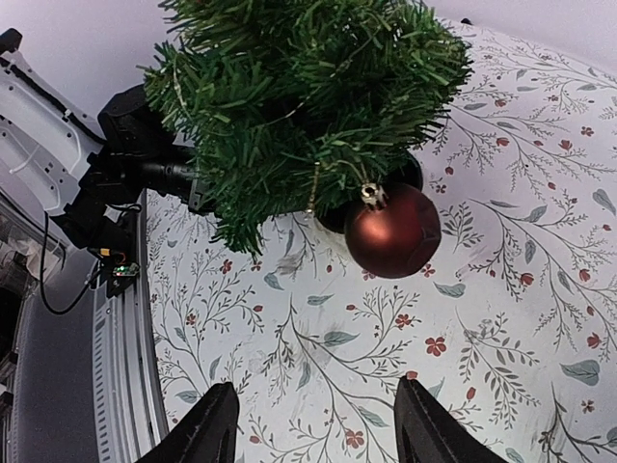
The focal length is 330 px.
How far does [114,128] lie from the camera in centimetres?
27.0

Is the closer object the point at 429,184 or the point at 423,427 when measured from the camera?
the point at 423,427

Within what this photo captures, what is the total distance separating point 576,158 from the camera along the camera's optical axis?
25.7cm

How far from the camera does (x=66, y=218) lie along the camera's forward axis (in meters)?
0.398

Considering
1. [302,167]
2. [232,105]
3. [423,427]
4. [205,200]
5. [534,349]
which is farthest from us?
[205,200]

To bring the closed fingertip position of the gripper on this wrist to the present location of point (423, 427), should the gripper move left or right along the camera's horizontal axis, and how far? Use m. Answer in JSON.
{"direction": "right", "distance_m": 0.027}

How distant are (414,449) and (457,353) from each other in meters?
0.165

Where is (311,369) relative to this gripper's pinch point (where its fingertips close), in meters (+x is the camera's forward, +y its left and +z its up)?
(0.174, 0.000, -0.069)

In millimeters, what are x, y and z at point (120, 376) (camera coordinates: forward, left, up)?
(356, 250, -194)

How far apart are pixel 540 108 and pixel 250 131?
1.184 feet

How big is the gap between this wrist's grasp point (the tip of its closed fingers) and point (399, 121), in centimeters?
12.9

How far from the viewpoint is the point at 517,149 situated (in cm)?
29.8

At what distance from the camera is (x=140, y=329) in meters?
0.392

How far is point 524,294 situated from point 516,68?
342 mm

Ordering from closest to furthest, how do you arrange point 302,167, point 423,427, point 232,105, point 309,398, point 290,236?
1. point 423,427
2. point 232,105
3. point 302,167
4. point 309,398
5. point 290,236

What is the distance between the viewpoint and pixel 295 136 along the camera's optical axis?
16.2 cm

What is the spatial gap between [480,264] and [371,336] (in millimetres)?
111

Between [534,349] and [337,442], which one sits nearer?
[534,349]

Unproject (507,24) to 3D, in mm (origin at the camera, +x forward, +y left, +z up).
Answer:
(431, -350, 363)

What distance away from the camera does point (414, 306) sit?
0.856 ft

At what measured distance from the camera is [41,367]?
460mm

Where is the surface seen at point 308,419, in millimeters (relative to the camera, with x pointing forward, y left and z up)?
(241, 1, -156)

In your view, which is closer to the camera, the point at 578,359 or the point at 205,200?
the point at 578,359

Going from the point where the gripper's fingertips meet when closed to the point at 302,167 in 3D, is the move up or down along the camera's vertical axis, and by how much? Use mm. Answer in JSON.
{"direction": "up", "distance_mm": 85}

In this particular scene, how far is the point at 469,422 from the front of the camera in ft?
0.617

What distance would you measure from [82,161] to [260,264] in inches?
9.37
